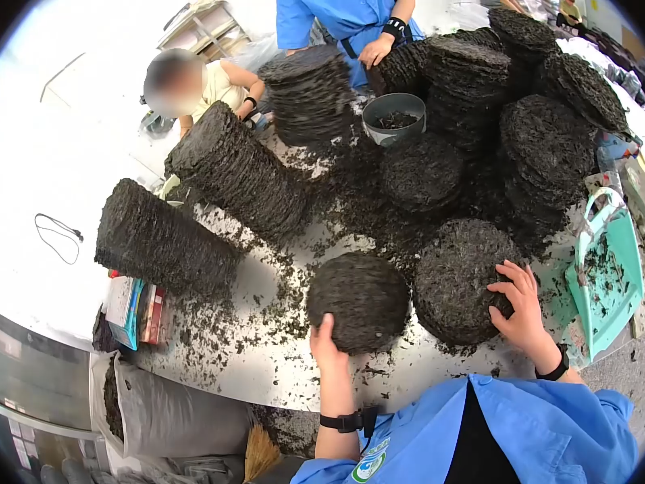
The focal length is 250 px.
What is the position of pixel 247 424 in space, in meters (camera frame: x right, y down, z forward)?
(-0.446, 1.065, 1.122)

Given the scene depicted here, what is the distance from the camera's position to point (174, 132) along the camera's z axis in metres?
1.512

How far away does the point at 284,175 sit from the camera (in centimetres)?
64.4

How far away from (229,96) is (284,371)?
3.950ft

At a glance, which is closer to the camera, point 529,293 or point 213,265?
point 529,293

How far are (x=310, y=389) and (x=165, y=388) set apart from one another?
0.883 m

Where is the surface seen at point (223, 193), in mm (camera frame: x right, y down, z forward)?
(-231, -113, 540)

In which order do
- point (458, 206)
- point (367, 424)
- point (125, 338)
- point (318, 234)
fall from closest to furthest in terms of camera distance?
1. point (367, 424)
2. point (458, 206)
3. point (318, 234)
4. point (125, 338)

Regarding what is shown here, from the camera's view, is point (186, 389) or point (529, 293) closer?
point (529, 293)

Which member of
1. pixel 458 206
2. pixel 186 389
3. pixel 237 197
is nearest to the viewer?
pixel 458 206

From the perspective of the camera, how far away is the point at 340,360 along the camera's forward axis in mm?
423

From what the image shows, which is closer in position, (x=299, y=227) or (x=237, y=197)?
(x=237, y=197)

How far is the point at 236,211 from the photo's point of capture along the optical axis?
61.2 cm

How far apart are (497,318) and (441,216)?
29.1cm

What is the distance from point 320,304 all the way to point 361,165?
0.423 m

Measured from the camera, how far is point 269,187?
59.9 cm

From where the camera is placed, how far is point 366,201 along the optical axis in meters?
0.647

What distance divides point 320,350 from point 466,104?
0.618m

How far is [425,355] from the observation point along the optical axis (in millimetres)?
436

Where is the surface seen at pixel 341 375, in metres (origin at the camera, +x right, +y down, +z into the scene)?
(0.034, 0.240, 0.402)

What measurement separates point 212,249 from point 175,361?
469mm

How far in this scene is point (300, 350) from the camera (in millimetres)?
558

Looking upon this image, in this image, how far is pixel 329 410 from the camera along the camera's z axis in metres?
0.367
